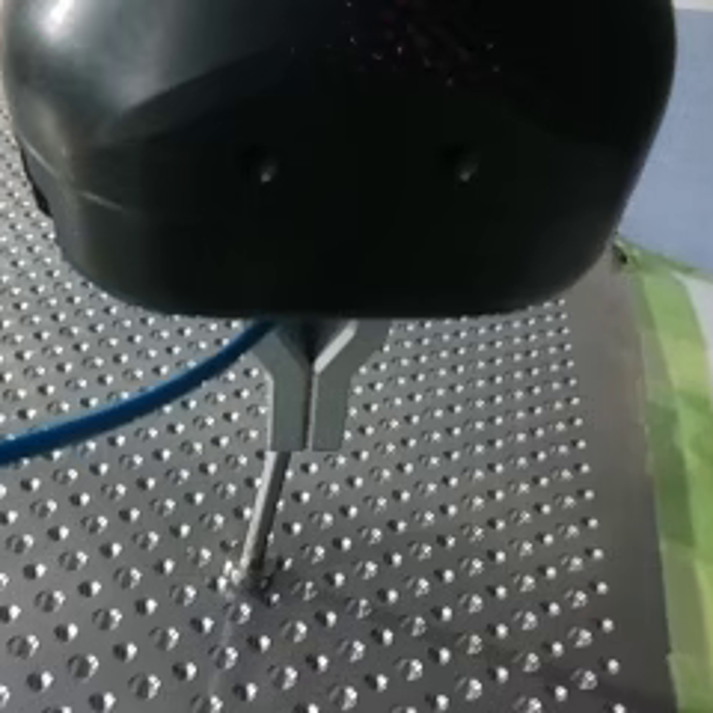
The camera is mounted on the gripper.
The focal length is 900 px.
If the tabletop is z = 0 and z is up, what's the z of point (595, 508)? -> It's 0.0 cm up.
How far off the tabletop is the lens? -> The camera is at 23.3 cm.
